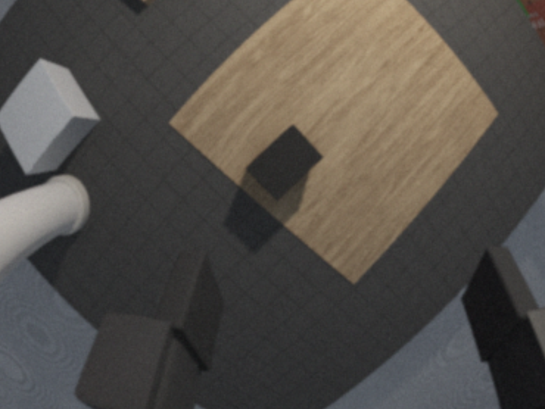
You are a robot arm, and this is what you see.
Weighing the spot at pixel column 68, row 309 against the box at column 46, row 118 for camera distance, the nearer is the box at column 46, row 118.
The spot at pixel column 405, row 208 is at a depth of 44.9cm.
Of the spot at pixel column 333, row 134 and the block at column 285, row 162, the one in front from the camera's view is the block at column 285, row 162.
